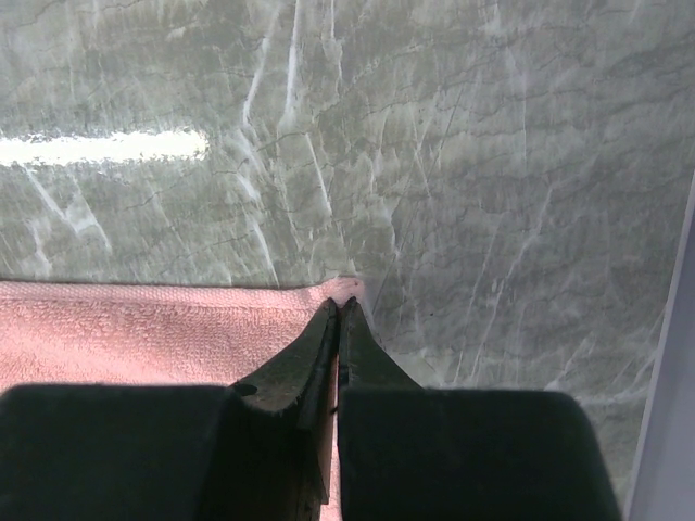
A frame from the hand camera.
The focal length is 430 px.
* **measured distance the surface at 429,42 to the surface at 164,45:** 7.9 centimeters.
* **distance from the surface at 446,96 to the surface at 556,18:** 3.8 centimeters.
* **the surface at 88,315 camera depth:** 15.0 centimeters.
